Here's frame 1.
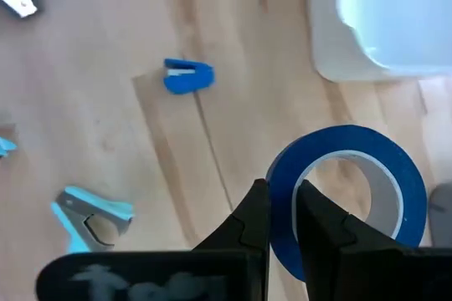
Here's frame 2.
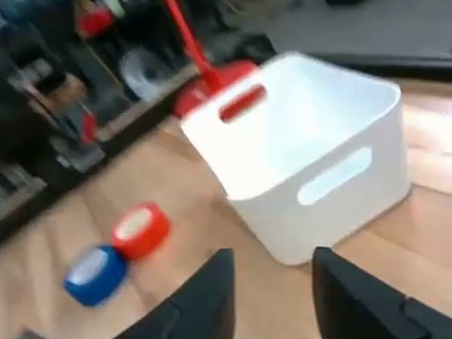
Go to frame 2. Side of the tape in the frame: left.
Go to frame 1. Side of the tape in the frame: right.
